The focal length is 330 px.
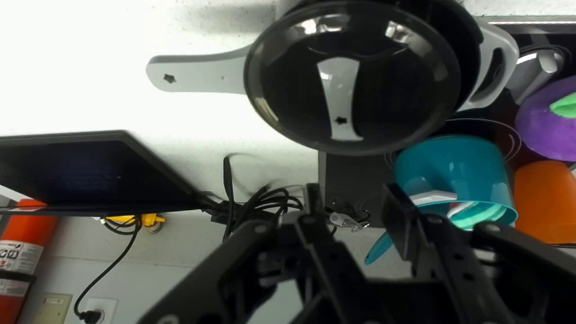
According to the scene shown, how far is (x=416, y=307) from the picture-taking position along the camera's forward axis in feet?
0.28

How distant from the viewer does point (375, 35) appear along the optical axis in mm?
136

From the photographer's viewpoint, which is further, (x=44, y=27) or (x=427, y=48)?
(x=44, y=27)

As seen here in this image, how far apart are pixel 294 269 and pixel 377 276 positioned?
25.24 inches

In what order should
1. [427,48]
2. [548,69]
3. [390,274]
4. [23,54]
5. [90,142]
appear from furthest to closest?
1. [390,274]
2. [90,142]
3. [23,54]
4. [548,69]
5. [427,48]

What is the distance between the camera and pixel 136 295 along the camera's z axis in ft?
2.14

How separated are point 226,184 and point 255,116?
0.17 meters

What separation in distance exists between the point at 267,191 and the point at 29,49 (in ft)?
1.18

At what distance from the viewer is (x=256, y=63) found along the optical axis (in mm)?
157

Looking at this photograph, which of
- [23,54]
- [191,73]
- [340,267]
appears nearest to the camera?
[340,267]

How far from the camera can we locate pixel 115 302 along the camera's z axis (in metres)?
0.65

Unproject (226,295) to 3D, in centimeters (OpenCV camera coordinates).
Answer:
(-1.7, 3.7, 9.1)

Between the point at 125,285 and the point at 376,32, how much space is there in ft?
2.31

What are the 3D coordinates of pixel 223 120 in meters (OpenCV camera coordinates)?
(-0.076, -0.049, 0.384)

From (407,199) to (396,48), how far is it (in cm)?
6.5

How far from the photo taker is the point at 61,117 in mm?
411

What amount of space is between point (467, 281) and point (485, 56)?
0.371 feet

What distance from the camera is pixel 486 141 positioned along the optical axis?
33.4 centimetres

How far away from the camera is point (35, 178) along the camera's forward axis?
53.0cm

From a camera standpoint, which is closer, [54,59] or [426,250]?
[426,250]

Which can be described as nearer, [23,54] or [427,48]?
[427,48]

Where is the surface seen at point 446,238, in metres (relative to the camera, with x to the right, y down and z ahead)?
(0.052, 0.025, 0.108)

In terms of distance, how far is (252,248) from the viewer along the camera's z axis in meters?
0.11
